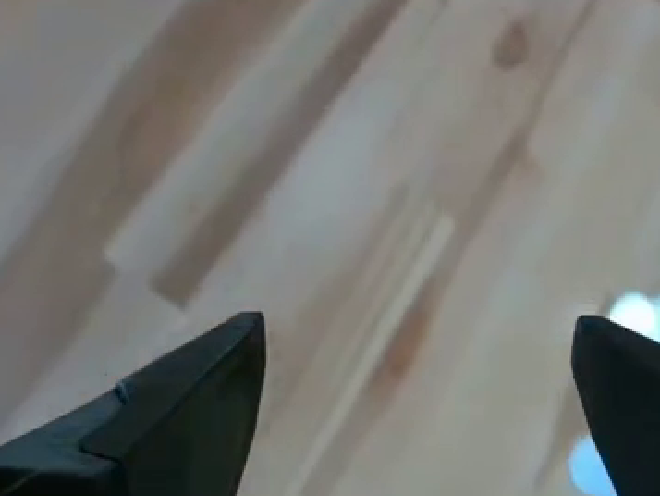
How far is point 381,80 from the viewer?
31.5 centimetres

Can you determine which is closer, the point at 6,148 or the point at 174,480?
the point at 174,480

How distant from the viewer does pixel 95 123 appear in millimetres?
281

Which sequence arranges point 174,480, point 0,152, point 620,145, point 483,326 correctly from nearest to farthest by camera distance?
point 174,480 < point 0,152 < point 483,326 < point 620,145

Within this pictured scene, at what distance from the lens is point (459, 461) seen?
0.294m

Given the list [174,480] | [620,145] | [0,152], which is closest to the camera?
[174,480]

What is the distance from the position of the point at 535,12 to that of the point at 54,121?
10.52 inches

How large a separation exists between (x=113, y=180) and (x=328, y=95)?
0.112 meters

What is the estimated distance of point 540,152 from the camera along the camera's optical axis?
33.0 cm

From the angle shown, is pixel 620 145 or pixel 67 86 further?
pixel 620 145

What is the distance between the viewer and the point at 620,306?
1.055 ft

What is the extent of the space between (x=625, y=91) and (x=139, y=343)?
0.308 metres

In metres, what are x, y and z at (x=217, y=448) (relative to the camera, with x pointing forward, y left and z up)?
(0.083, 0.015, -0.027)

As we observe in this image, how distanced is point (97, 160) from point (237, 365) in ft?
0.717

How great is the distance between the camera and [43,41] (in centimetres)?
28.2

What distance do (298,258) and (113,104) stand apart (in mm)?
111

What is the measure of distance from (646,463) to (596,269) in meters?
0.267

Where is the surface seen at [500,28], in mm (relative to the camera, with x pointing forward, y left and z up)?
(337, -98, 127)

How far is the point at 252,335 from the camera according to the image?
0.317 feet

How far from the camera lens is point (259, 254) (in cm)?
28.8

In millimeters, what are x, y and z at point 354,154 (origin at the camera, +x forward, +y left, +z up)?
(306, -13, 48)

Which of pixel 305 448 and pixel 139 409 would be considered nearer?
pixel 139 409

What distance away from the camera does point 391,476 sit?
28.6 cm
